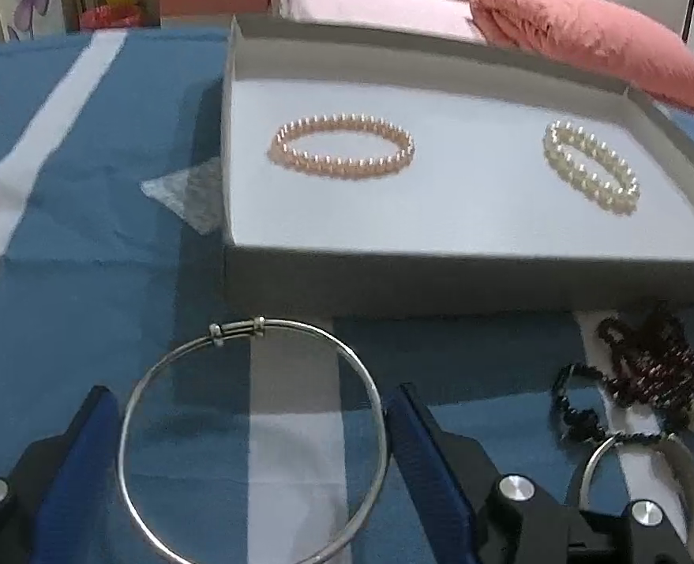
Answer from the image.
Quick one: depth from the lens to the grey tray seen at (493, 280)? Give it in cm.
16.1cm
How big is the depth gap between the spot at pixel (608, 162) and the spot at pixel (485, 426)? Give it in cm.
13.4cm
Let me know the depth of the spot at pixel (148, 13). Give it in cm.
166.9cm
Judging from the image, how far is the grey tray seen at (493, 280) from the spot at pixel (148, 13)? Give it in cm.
205.8cm
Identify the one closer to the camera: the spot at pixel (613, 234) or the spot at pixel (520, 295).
the spot at pixel (520, 295)
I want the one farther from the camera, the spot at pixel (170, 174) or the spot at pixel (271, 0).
the spot at pixel (271, 0)
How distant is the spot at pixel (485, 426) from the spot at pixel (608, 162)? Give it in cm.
22.5cm
